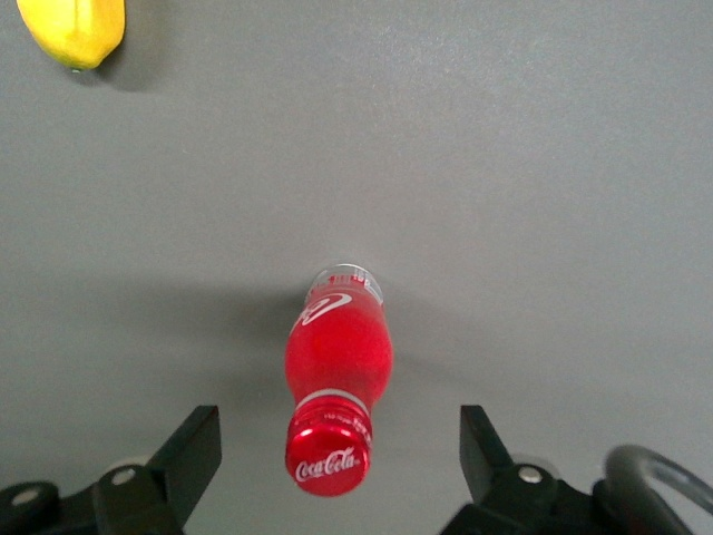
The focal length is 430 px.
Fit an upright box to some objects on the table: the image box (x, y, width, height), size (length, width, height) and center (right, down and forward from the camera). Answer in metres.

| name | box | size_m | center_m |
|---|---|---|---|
| red coca-cola bottle | [285, 264, 108, 232] | [0.040, 0.036, 0.187] | [-0.008, 0.028, 0.214] |

